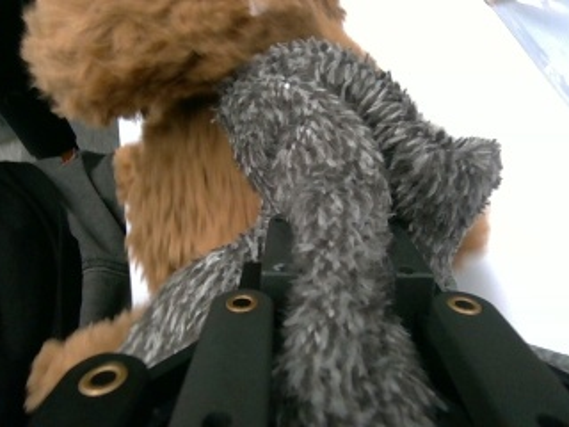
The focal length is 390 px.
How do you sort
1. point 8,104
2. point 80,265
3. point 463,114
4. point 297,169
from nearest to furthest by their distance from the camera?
point 297,169 → point 463,114 → point 80,265 → point 8,104

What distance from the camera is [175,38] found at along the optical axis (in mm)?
134

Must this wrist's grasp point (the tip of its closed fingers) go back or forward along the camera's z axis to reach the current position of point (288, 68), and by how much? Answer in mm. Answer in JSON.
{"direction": "forward", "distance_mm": 26}

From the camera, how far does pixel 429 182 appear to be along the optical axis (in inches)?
3.78

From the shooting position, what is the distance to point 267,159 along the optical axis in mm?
115

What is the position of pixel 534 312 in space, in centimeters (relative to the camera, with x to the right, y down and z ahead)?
(12.7, 5.0, 19.2)

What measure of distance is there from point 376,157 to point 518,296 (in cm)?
15.4

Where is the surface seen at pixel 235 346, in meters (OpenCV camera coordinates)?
(-0.008, 0.021, 0.061)

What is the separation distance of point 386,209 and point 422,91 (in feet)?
0.686

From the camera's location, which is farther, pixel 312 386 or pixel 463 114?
pixel 463 114

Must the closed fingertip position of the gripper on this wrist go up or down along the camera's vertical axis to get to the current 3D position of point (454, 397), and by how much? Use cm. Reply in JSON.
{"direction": "down", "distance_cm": 2.3}

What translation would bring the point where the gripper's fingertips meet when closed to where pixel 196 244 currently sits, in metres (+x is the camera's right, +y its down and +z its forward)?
(-0.047, 0.006, 0.046)

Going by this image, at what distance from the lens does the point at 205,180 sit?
166 millimetres

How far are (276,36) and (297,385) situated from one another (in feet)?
0.488

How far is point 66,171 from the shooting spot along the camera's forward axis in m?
0.401

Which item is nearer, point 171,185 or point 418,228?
point 418,228

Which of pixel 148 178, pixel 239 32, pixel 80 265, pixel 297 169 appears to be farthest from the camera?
pixel 80 265

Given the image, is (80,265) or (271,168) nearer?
(271,168)

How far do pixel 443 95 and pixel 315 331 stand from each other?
244 millimetres

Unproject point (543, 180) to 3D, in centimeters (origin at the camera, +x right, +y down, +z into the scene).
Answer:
(15.3, -2.0, 22.4)

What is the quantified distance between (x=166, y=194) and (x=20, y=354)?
0.619 feet

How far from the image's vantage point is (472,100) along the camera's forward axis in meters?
0.258

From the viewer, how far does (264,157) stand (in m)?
0.118

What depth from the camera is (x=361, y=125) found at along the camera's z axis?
9.9 cm

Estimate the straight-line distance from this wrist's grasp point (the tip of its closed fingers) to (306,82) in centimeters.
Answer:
4.9

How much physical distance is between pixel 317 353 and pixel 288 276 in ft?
0.059

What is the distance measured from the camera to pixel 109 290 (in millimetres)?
319
